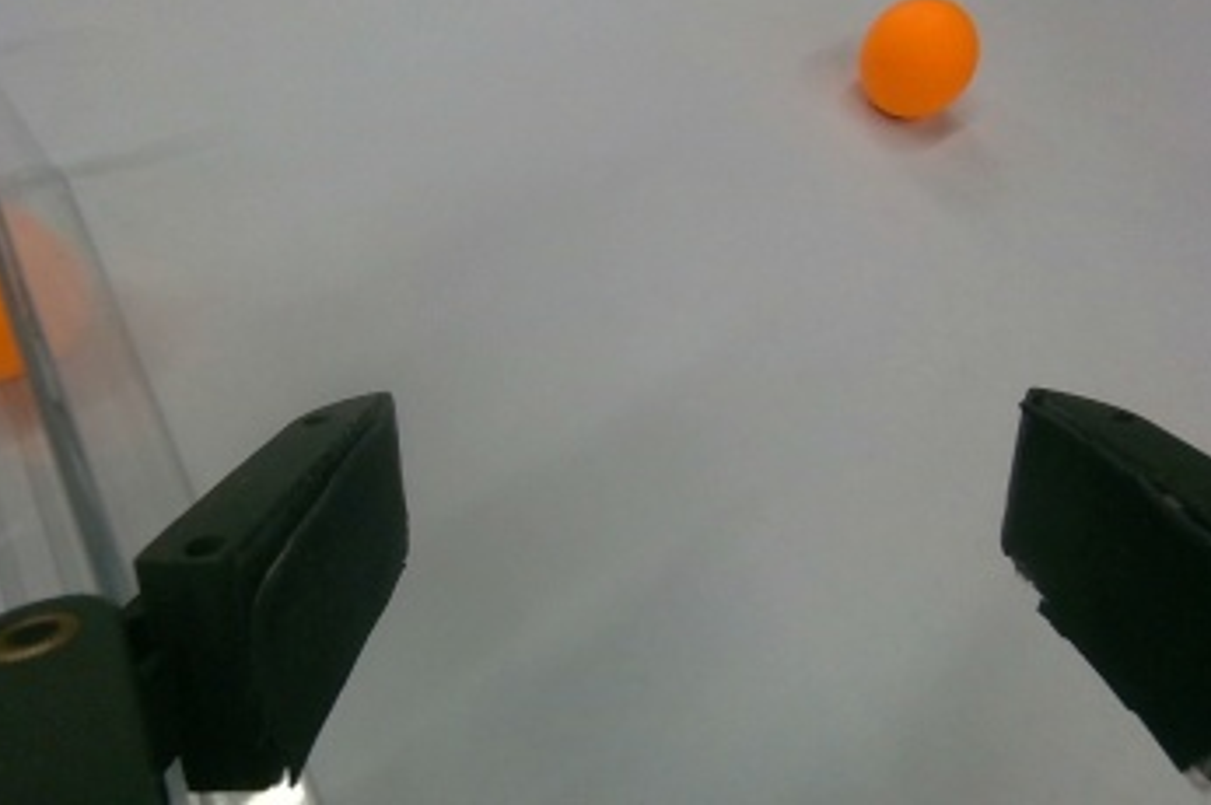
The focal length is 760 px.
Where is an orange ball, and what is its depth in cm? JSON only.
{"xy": [922, 47], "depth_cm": 25.3}
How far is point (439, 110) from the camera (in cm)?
25.1
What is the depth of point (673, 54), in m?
0.28
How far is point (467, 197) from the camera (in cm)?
23.3
